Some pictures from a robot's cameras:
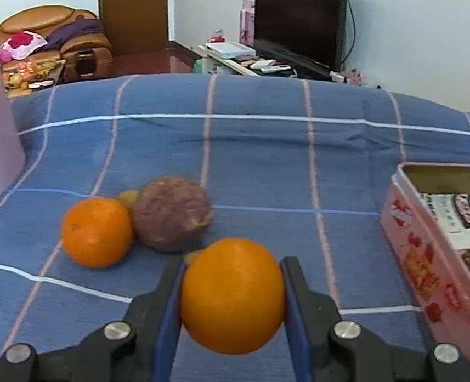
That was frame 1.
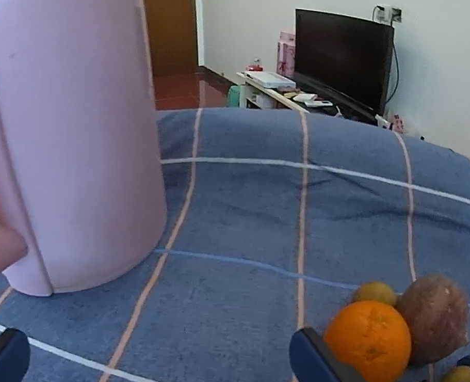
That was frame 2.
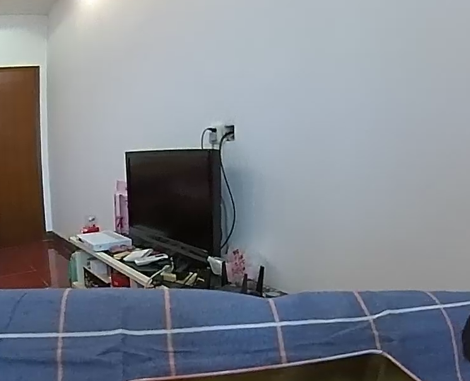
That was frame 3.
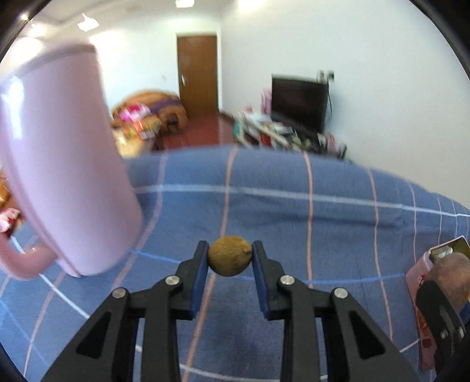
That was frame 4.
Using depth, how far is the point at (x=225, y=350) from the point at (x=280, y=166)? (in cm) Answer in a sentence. The point at (x=225, y=350) and the point at (x=280, y=166) sit about 19.1cm from each other.
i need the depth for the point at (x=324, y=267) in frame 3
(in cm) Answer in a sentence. Seen from the camera, the point at (x=324, y=267) in frame 3 lies at a depth of 134.8cm.
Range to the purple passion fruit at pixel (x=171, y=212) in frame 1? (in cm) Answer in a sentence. The camera sees the purple passion fruit at pixel (x=171, y=212) in frame 1 at a depth of 19.3cm.
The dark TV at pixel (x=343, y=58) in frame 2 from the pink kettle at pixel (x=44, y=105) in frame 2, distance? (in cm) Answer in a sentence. The 3D distance between the dark TV at pixel (x=343, y=58) in frame 2 and the pink kettle at pixel (x=44, y=105) in frame 2 comes to 172.8cm.
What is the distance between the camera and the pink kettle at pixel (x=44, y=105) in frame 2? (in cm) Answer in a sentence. Looking through the camera, the pink kettle at pixel (x=44, y=105) in frame 2 is about 11.2cm away.
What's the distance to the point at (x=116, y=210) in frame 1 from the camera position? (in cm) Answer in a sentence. Relative to the camera, the point at (x=116, y=210) in frame 1 sits at a depth of 19.8cm.
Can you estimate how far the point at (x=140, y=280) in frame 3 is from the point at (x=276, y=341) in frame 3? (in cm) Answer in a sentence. From the point at (x=276, y=341) in frame 3 to the point at (x=140, y=280) in frame 3 it is 137.9cm.
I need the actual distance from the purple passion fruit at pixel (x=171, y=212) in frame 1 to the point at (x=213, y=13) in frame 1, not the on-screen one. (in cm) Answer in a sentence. The distance of the purple passion fruit at pixel (x=171, y=212) in frame 1 from the point at (x=213, y=13) in frame 1 is about 308.8cm.
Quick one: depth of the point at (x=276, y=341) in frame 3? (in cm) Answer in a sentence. The distance between the lens and the point at (x=276, y=341) in frame 3 is 29.4cm.
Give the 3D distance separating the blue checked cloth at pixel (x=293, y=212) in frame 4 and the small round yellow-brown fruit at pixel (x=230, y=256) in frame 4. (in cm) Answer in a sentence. A string stretched from the blue checked cloth at pixel (x=293, y=212) in frame 4 to the small round yellow-brown fruit at pixel (x=230, y=256) in frame 4 would measure 10.7cm.
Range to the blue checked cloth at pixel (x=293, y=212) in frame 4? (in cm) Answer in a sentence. The camera sees the blue checked cloth at pixel (x=293, y=212) in frame 4 at a depth of 18.2cm.
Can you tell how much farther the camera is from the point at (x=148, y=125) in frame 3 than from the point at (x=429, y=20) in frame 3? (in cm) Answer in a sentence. Depth-wise, the point at (x=148, y=125) in frame 3 exceeds the point at (x=429, y=20) in frame 3 by 126.0cm.
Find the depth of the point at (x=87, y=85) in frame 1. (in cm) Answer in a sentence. The point at (x=87, y=85) in frame 1 appears at a camera distance of 32.3cm.
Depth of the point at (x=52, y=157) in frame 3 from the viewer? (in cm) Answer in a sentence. The camera sees the point at (x=52, y=157) in frame 3 at a depth of 391.3cm.
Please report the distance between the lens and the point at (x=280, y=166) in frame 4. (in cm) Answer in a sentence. The z-distance from the camera to the point at (x=280, y=166) in frame 4 is 19.8cm.
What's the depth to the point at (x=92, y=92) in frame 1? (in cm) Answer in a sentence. From the lens, the point at (x=92, y=92) in frame 1 is about 31.5cm away.
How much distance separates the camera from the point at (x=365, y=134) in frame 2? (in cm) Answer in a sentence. The point at (x=365, y=134) in frame 2 lies at roughly 25.3cm from the camera.
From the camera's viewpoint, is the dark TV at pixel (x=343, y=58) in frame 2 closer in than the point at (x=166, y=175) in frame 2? No
